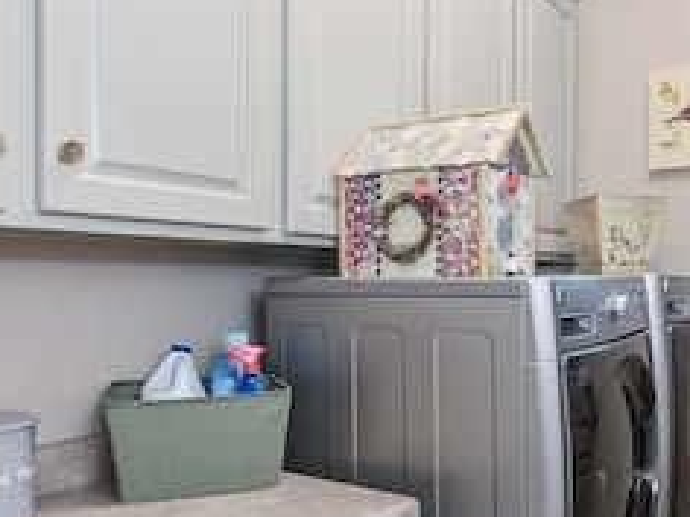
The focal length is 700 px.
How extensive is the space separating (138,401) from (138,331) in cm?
26

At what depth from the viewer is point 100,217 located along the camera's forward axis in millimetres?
1139

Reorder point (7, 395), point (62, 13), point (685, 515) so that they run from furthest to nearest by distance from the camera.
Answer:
point (685, 515) > point (7, 395) > point (62, 13)

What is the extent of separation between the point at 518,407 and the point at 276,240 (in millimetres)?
594

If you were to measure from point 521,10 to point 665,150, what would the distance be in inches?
27.3

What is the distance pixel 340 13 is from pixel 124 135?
62 centimetres

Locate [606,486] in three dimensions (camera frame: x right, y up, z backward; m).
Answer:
(0.51, -0.44, -1.26)

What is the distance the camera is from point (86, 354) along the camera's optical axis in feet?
4.62

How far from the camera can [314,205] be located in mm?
1488

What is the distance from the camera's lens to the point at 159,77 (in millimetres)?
1215

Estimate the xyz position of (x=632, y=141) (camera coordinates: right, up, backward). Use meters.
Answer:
(1.05, 0.42, -2.42)

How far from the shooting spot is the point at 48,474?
132cm

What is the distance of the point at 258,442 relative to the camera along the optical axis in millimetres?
1241

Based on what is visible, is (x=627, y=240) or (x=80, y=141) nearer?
(x=80, y=141)

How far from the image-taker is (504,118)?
140cm

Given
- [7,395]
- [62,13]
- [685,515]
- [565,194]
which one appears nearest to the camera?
[62,13]

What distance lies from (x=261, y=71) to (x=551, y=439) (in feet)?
2.85

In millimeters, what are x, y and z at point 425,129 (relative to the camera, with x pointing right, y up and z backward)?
(186, 276, -1509)

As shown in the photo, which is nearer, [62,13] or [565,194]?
[62,13]

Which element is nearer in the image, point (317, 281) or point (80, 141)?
point (80, 141)

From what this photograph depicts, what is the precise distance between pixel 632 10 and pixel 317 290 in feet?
5.79

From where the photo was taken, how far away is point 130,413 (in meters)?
1.20

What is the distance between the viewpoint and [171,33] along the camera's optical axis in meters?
1.23
